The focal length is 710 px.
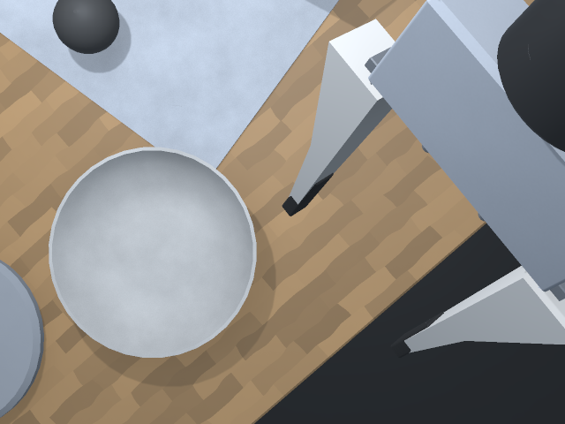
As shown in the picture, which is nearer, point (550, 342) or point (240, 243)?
point (550, 342)

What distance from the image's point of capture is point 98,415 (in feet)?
2.123

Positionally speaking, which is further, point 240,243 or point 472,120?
point 240,243

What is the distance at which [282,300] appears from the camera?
0.638 m

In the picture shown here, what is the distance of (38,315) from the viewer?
0.641 meters

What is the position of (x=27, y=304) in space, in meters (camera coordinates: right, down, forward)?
(-0.229, 0.083, 0.636)

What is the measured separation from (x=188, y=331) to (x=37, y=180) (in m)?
0.199

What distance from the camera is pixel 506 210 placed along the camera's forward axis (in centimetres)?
25.6

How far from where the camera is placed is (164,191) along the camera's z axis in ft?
2.099

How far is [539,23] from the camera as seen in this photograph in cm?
21.1

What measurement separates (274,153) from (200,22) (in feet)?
0.450

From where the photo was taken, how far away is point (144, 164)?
624mm

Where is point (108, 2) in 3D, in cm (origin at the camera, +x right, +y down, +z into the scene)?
(-15.0, -18.1, 61.0)

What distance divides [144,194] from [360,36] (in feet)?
1.256

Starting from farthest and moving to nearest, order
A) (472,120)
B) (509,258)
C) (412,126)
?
(509,258)
(412,126)
(472,120)

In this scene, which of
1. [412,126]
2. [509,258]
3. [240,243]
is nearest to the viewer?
[412,126]

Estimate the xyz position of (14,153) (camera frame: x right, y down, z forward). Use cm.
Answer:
(-24.8, -5.4, 65.5)

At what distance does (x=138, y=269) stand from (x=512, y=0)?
464mm

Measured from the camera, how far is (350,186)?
636 mm

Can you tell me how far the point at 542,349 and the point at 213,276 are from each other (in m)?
0.904

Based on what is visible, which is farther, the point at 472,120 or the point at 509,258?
the point at 509,258

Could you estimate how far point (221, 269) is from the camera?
63.3 centimetres

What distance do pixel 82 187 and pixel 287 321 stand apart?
217 millimetres
